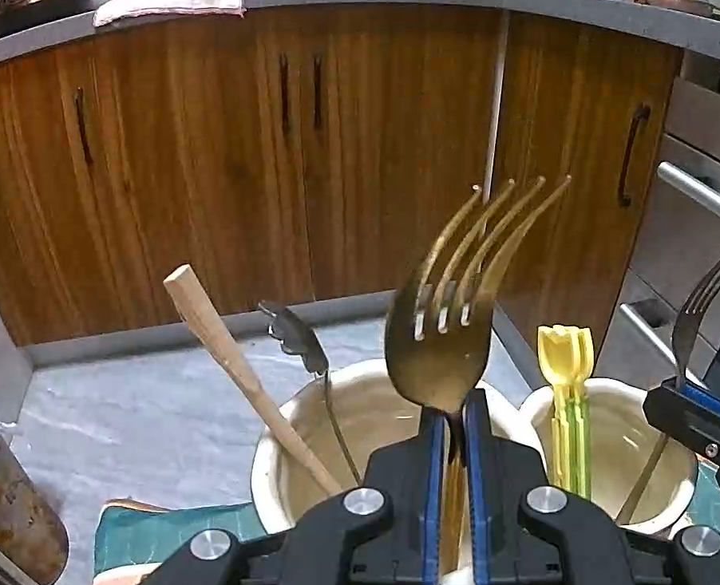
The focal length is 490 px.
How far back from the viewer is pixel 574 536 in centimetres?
6.5

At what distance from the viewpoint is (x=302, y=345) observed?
151 mm

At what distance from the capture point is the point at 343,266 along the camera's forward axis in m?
1.12

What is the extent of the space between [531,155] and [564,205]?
5.55 inches

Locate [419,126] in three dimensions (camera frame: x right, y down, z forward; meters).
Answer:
(0.114, -0.340, 0.962)

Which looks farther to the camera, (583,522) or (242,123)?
(242,123)

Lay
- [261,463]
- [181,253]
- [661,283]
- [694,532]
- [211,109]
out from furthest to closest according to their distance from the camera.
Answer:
[181,253], [211,109], [661,283], [261,463], [694,532]

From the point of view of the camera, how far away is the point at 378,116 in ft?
3.06

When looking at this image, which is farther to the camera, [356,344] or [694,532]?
[356,344]

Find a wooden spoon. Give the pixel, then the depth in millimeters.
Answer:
(234, 354), 128 millimeters

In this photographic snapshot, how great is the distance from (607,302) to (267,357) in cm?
76.7

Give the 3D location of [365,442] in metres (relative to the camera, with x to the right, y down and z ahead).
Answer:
(0.001, 0.052, 0.166)

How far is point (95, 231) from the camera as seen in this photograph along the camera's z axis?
0.93 m

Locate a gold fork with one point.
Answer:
(445, 322)

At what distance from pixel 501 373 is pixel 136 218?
86.3 cm

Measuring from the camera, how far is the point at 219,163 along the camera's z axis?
916mm

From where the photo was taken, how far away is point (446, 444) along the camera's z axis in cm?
10.5

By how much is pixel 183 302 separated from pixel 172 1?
81.3 cm

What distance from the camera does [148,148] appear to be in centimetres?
86.3
